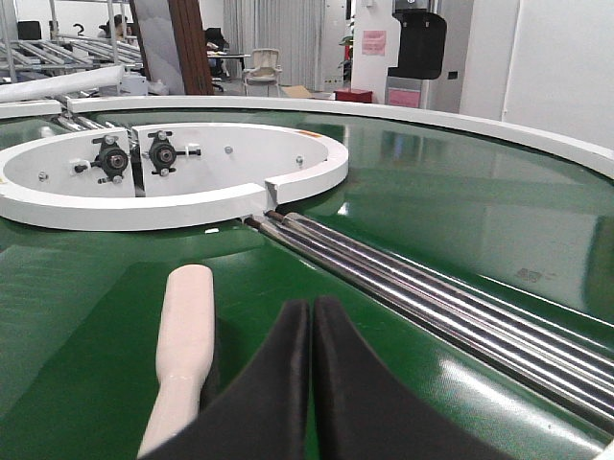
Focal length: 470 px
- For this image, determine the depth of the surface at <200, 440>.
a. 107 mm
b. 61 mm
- b.
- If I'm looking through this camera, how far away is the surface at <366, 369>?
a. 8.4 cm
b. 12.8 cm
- a.
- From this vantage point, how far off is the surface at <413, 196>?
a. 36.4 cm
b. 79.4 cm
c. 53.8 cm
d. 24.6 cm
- b.
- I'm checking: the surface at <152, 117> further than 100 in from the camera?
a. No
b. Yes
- a.
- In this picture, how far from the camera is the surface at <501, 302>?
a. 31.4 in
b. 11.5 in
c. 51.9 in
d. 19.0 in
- d.
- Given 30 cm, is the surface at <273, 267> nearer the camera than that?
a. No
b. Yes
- a.
